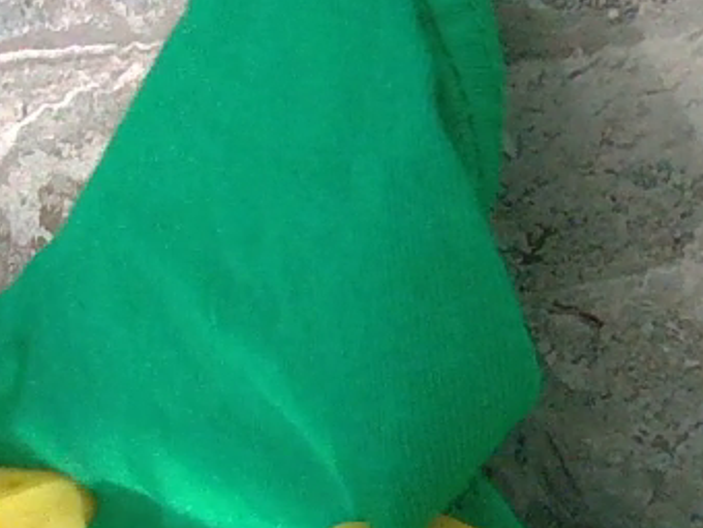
> The spot at pixel x=3, y=187 is how far from the camera? (in cm)
21 cm
> Find the depth of the spot at pixel x=17, y=502. (in cm)
20 cm
> Give me the range from the camera to the spot at pixel x=460, y=390. (in cm)
10 cm
> What's the z-distance of the spot at pixel x=63, y=85 from the camera? (in cm)
18 cm
> Give me the depth of the spot at pixel x=160, y=177. (in cm)
16 cm
> Give me the range from the camera to the spot at pixel x=50, y=183. (in cm)
19 cm
> Measure how far the spot at pixel x=3, y=187 and the spot at pixel x=17, y=502 are from each other. (in cm)
8 cm
> What's the camera's distance to the spot at pixel x=158, y=375? (in cm)
17 cm
